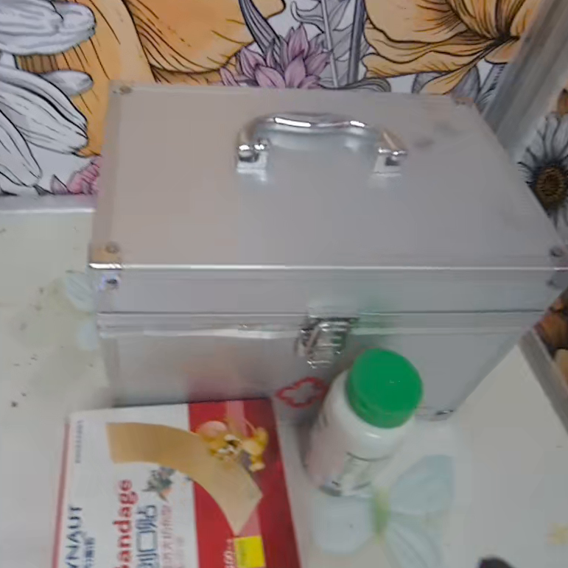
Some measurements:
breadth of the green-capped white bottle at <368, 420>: 0.047m
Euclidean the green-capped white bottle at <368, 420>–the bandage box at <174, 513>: 0.119m
